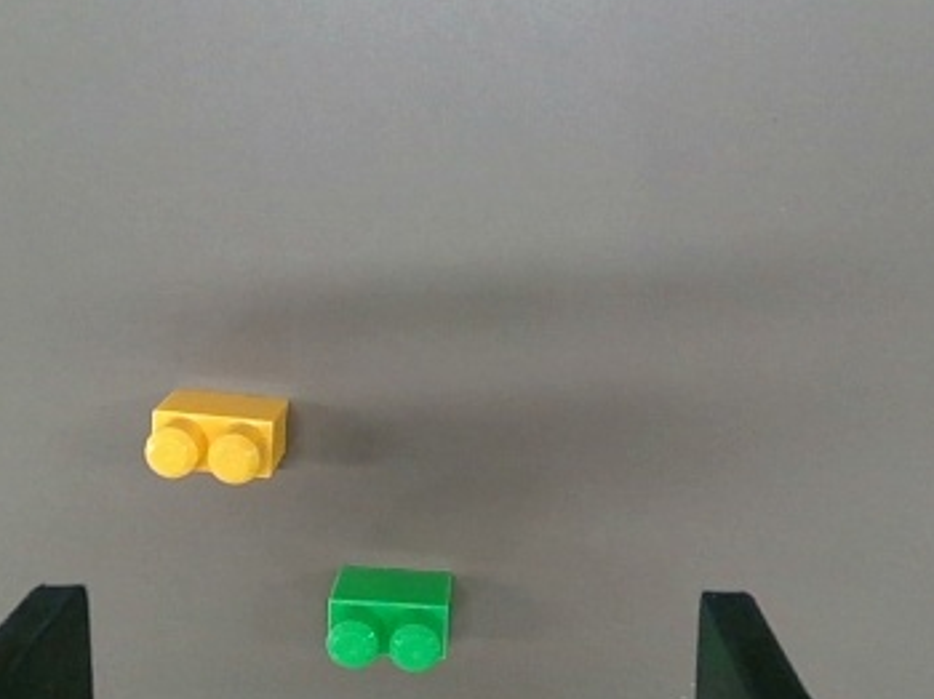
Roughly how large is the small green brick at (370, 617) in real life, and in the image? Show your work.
Real size ~ 6.2 cm
Edges: (328, 615), (448, 623)
Apparent size = sqrt((448 - 328)**2 + (623 - 615)**2) = 120 px
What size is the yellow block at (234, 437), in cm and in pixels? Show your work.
Real size ~ 6.5 cm
Edges: (152, 431), (285, 442)
Apparent size = sqrt((285 - 152)**2 + (442 - 431)**2) = 133 px
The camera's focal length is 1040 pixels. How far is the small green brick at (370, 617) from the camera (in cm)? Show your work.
Distance from the camera = focal length * real size / apparent size = 1040 * 6.2 / 120 = 53.7 cm
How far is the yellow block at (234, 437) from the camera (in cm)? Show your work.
Distance from the camera = focal length * real size / apparent size = 1040 * 6.5 / 133 = 50.8 cm
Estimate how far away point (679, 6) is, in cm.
51.9
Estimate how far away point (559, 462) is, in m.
0.56
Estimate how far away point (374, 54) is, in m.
0.53
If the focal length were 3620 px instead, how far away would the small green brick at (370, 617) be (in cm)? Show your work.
Distance from the camera = focal length * real size / apparent size = 3620 * 6.2 / 120 = 187.0 cm
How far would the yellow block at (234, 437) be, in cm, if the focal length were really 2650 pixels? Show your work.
Distance from the camera = focal length * real size / apparent size = 2650 * 6.5 / 133 = 129.5 cm
